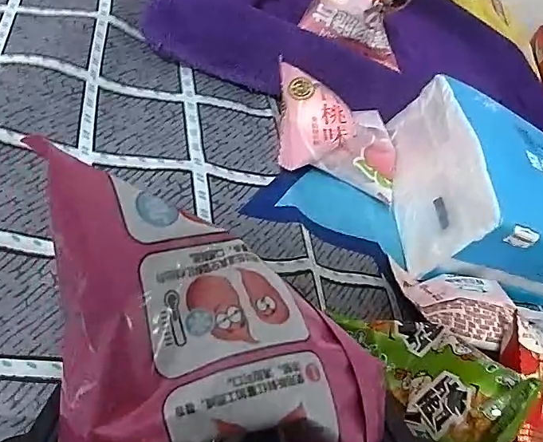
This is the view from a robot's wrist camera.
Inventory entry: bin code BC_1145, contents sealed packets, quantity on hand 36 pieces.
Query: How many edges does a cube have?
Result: Twelve edges
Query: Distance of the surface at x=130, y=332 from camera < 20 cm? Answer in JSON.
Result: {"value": true}
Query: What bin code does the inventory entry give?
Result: The bin code is BC_1145.
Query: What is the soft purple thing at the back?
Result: A purple cloth
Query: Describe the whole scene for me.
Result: A mix of packaged items is spread over a grey fabric with white grid lines. A large magenta bag with cartoon pictures is in front, with smaller pink and green packets and a blue and white pack on the right. A purple cloth lies at the back.
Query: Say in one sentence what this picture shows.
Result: Several colourful packets and a purple cloth are lying on a grey fabric with a white grid pattern.
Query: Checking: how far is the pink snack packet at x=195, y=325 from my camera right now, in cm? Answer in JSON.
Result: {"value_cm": 8.2}
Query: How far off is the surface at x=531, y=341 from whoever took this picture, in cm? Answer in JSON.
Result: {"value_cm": 16.0}
